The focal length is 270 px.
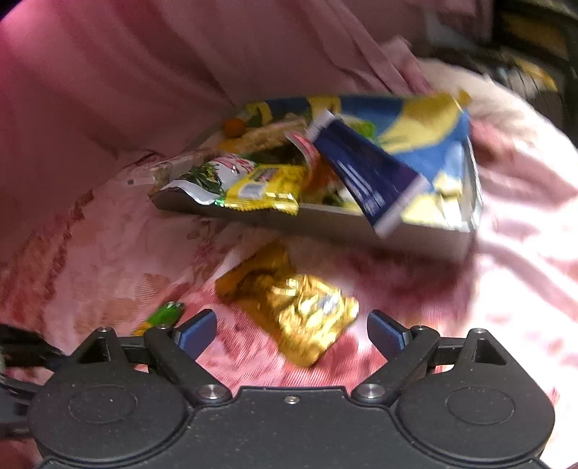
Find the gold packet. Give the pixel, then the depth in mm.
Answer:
(299,310), 188 mm

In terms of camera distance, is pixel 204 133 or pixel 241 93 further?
pixel 241 93

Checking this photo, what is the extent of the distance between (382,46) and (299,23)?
156 mm

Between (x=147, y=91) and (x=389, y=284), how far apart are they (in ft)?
1.720

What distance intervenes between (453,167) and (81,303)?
1.390 ft

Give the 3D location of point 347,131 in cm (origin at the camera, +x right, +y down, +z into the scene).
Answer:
(4.7, -10.1, 21.3)

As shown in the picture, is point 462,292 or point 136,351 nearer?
point 136,351

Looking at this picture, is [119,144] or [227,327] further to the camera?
[119,144]

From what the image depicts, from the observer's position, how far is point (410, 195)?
148 mm

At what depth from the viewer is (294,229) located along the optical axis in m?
0.232

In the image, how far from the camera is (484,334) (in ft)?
0.253

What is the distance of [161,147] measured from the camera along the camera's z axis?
434mm

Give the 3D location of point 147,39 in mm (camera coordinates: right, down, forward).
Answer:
(-272, -395, 335)

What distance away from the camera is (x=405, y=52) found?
351mm

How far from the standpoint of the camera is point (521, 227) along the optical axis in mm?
188

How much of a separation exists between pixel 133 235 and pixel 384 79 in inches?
17.85

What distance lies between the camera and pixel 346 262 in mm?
215

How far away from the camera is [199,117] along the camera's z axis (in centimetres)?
47.1
